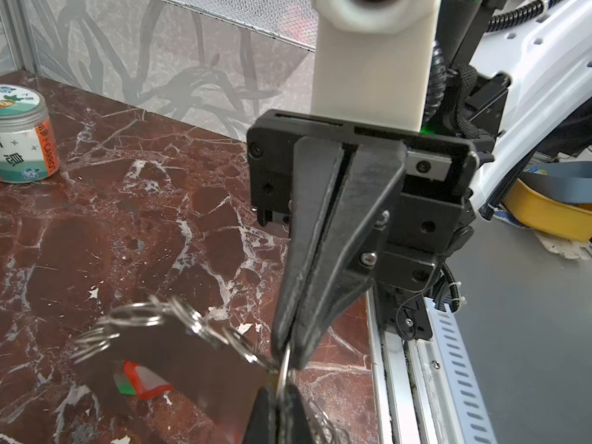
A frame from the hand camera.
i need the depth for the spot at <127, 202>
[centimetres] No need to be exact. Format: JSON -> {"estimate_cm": 41}
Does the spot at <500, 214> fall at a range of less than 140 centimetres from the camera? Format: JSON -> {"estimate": true}
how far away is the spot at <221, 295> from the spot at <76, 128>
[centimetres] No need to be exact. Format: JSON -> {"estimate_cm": 39}
